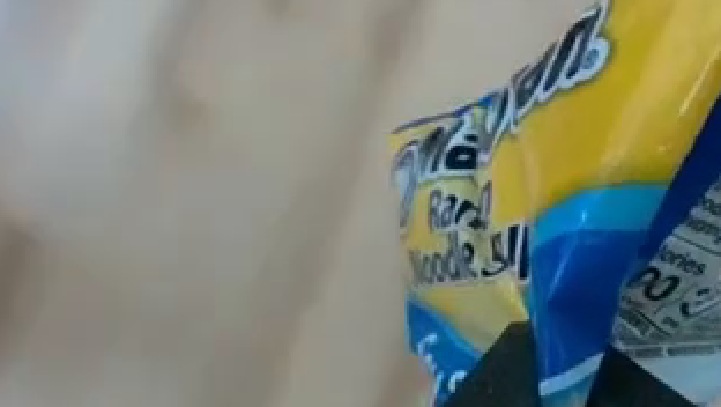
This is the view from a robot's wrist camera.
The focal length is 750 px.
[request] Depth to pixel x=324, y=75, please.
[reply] 0.406 m
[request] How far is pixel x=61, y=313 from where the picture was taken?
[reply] 0.416 m
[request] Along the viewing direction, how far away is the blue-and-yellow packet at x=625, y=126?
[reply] 0.082 m
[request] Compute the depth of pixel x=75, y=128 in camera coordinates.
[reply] 0.430 m
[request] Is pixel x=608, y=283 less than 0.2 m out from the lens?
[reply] yes
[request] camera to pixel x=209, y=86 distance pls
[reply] 0.418 m
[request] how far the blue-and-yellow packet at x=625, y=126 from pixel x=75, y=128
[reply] 0.393 m
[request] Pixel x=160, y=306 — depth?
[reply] 0.406 m
